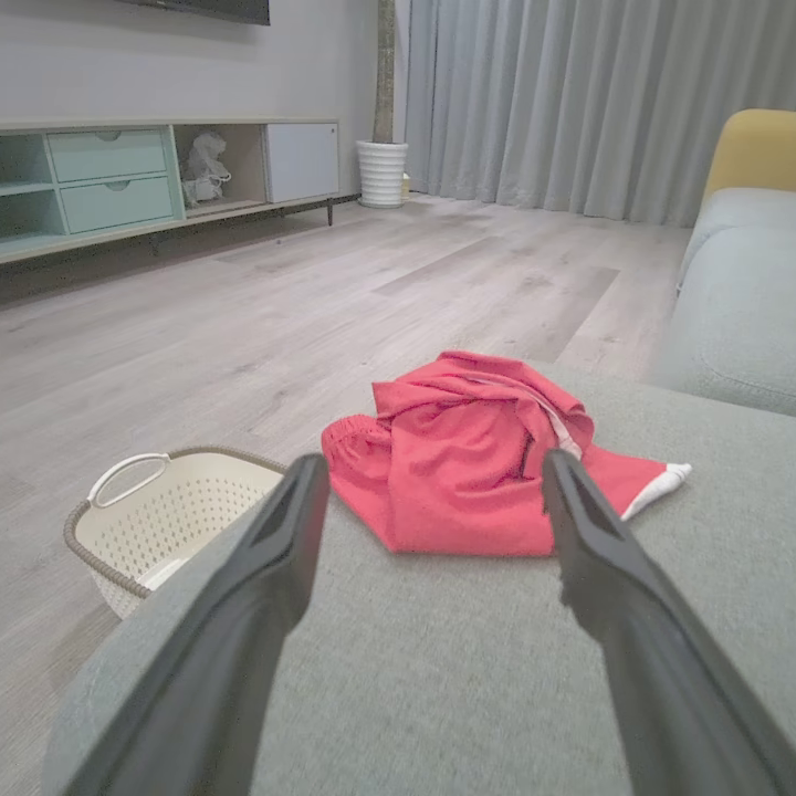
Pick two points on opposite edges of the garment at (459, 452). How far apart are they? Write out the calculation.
True size ≈ 22.5 cm
Endpoints: (322, 447), (654, 461)
Size in pixels = √((654 - 322)² + (461 - 447)²) = 332 px
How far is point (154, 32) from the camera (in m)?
2.082
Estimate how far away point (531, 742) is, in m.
0.217
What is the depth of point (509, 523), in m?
0.297
